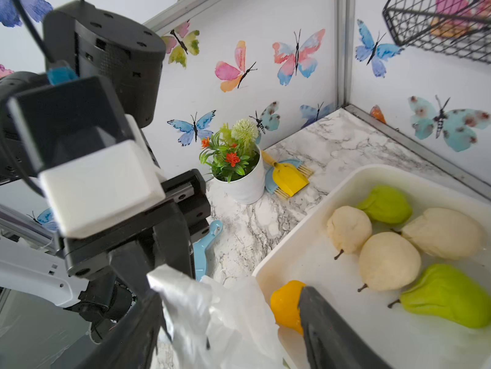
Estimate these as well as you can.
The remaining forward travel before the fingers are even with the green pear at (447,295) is 12 centimeters.
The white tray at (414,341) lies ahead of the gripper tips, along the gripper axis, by 11 centimeters.
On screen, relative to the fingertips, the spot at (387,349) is lower.
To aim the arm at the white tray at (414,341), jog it 27 centimeters to the right and 23 centimeters down.
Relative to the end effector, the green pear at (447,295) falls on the right.
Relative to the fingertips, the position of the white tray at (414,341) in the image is lower.
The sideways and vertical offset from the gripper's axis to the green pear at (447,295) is 29 centimeters to the right and 15 centimeters down.
